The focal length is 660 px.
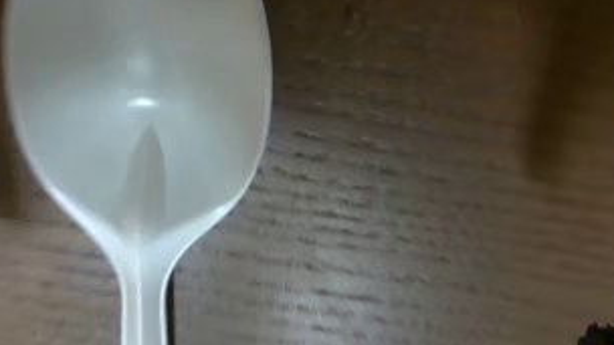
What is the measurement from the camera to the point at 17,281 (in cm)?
11.8

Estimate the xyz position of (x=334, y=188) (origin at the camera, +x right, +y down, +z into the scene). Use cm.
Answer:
(0.4, 0.3, 11.3)

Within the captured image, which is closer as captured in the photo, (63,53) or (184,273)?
(63,53)

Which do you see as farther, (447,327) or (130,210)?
(447,327)

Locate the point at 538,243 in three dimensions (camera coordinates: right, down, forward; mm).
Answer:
(41, 13, 122)

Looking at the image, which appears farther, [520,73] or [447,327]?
[447,327]

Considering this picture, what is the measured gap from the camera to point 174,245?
11.3 cm

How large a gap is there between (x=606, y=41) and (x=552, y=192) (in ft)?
0.090

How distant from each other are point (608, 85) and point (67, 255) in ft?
0.315

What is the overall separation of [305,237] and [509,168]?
0.121ft

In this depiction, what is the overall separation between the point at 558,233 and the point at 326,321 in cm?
4.5

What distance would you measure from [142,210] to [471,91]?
5.7cm

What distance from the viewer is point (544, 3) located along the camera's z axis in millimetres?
100

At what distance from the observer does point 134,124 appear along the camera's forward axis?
10.1 centimetres

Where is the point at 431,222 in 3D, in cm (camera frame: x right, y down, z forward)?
(2.2, 0.9, 11.8)

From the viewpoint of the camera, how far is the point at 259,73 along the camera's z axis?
4.02 inches

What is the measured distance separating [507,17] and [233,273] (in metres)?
0.064

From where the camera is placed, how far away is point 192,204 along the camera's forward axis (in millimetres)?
109

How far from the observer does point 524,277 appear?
0.412ft

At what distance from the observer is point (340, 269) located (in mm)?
121

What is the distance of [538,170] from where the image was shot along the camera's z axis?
0.115 metres
